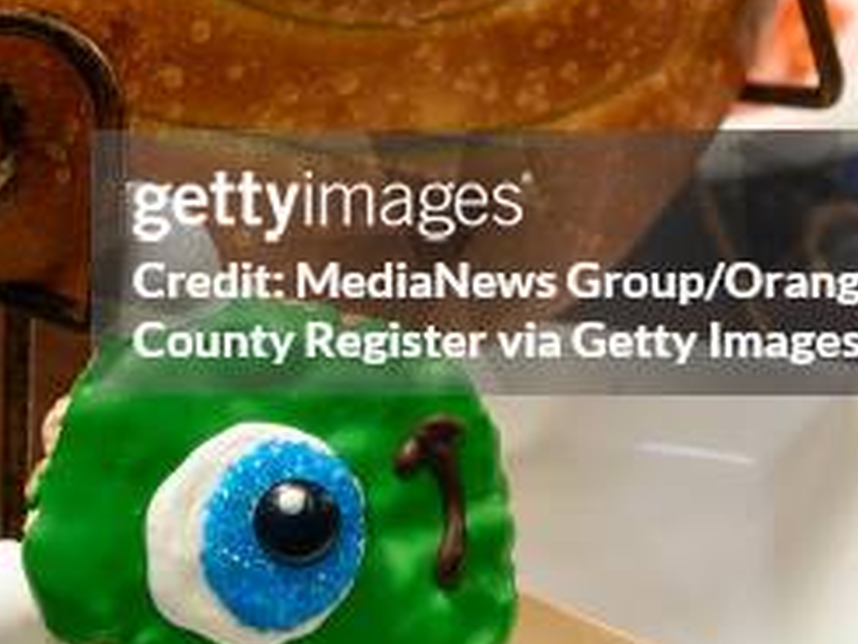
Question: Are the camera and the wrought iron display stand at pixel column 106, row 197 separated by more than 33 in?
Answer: No

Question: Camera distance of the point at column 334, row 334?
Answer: Approximately 23.0 in.

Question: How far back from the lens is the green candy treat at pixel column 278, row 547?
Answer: The green candy treat at pixel column 278, row 547 sits about 22.2 in away.

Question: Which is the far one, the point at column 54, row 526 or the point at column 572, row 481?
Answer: It would be the point at column 572, row 481.

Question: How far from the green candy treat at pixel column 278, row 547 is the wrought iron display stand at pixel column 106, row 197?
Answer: That's roughly 2.8 in.

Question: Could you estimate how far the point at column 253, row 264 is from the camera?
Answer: Somewhere near 23.8 in.

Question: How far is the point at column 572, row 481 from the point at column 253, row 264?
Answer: roughly 4.3 in

